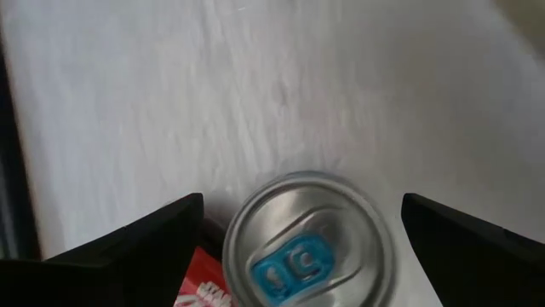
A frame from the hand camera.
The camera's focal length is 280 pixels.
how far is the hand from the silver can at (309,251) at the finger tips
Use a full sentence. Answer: The gap from the gripper tips to the silver can at (309,251) is around 3 centimetres.
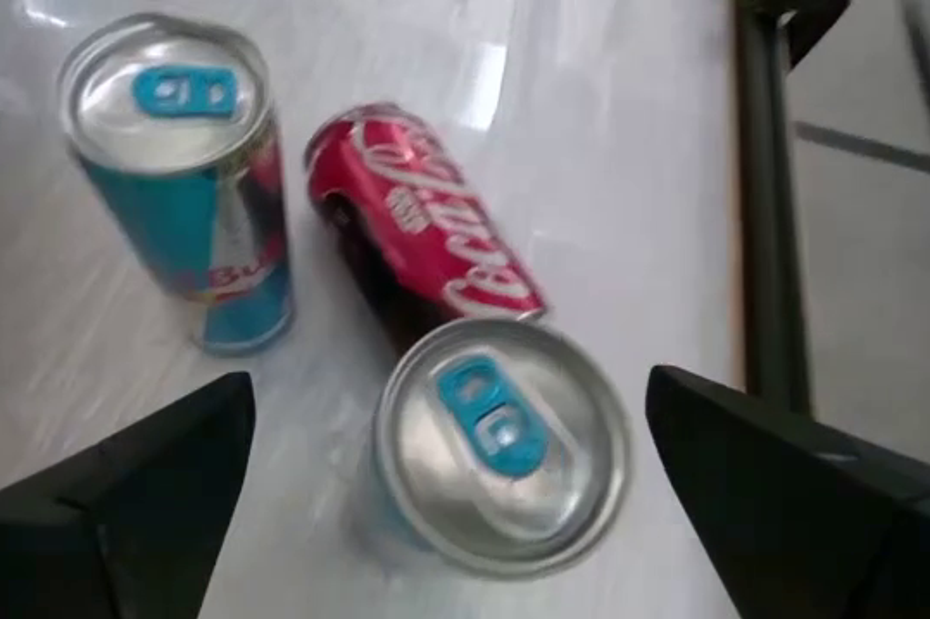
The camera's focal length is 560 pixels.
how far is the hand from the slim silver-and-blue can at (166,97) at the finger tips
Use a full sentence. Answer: The gap from the gripper tips to the slim silver-and-blue can at (166,97) is around 10 centimetres.
